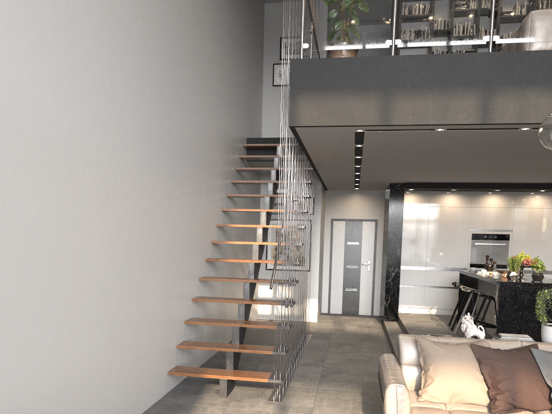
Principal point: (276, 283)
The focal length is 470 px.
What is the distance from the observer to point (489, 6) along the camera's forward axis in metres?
7.80

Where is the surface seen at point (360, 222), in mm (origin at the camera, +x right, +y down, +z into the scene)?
(1792, -1306, 10024)

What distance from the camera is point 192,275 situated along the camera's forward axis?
5.43m

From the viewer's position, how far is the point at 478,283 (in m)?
7.82

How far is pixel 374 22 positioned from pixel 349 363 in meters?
3.90

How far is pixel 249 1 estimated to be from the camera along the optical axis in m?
7.61

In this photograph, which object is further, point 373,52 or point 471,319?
point 373,52

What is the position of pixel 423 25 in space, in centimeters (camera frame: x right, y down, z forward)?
(131, -230, 420)

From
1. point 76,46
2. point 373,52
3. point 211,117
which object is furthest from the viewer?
point 373,52

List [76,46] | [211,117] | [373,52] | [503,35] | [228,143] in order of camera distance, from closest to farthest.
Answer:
[76,46]
[503,35]
[211,117]
[228,143]
[373,52]

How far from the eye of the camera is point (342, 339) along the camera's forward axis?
7607 mm

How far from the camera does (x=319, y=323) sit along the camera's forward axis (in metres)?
9.01

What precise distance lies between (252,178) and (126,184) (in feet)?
15.7

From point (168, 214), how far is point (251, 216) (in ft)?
12.6

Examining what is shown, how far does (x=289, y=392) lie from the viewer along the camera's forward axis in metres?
4.94

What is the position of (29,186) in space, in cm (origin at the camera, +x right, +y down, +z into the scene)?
(-139, -55, 267)

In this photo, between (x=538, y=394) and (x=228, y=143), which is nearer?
(x=538, y=394)

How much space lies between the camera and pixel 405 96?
4.20 m

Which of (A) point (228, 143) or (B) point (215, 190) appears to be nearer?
(B) point (215, 190)

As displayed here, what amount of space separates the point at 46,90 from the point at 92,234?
965 mm

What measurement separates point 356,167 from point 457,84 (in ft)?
9.12

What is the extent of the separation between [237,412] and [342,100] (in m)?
3.01

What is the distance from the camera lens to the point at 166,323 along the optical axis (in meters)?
4.75
